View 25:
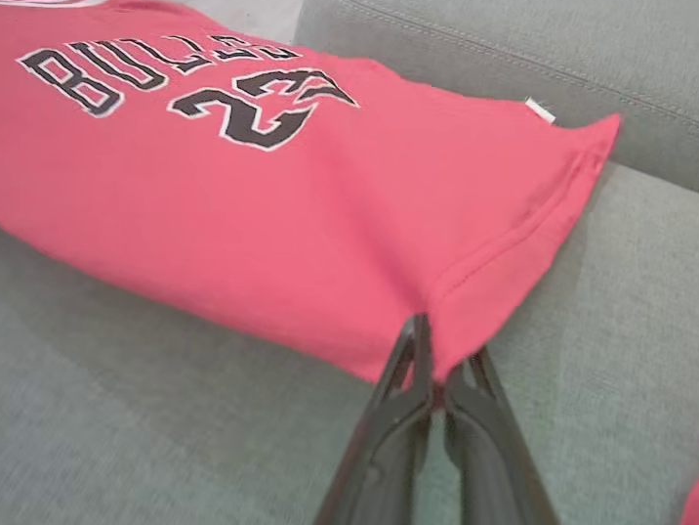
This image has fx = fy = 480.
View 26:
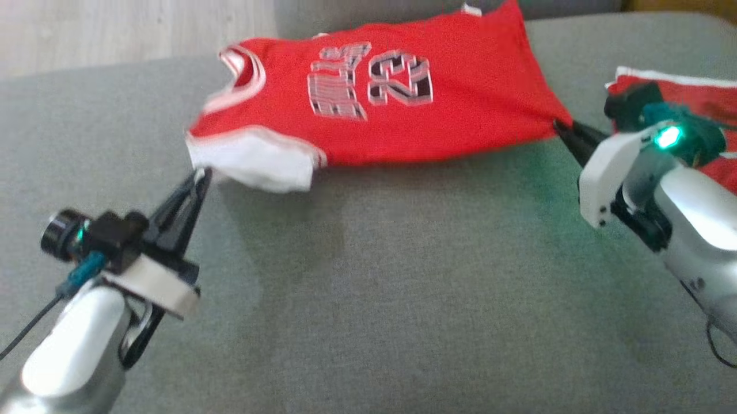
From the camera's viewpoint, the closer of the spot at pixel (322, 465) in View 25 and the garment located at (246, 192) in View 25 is the spot at pixel (322, 465) in View 25.
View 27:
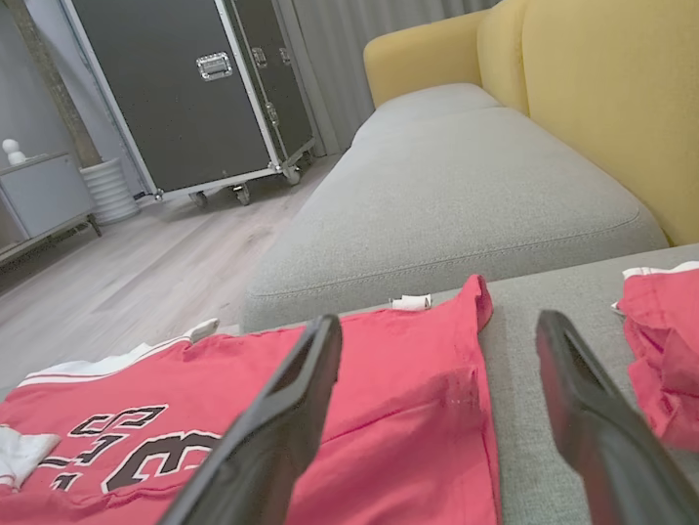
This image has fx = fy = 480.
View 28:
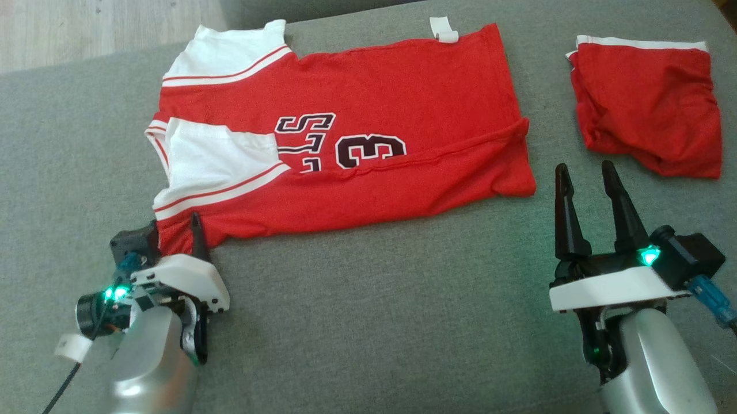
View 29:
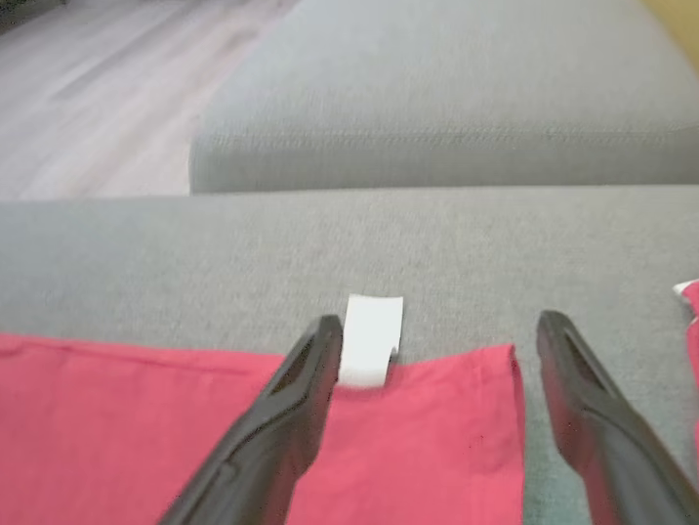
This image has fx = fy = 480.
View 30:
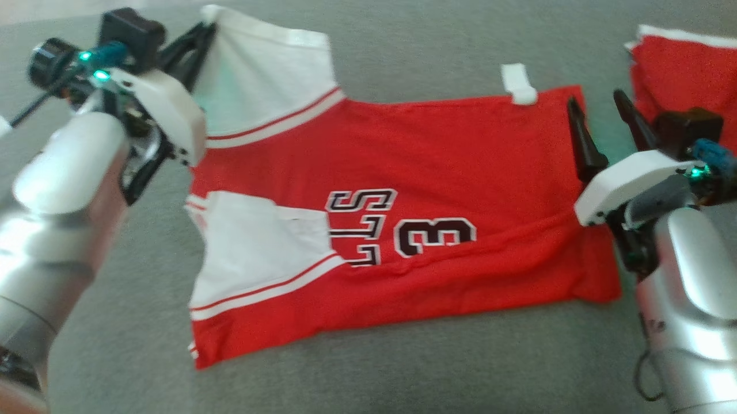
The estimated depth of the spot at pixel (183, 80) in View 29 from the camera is 1610 millimetres.
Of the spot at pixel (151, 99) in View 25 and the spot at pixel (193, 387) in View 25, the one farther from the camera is the spot at pixel (151, 99) in View 25.
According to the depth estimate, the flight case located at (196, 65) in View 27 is 2518 millimetres from the camera.
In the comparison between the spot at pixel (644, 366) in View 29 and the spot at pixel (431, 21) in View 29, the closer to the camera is the spot at pixel (644, 366) in View 29.
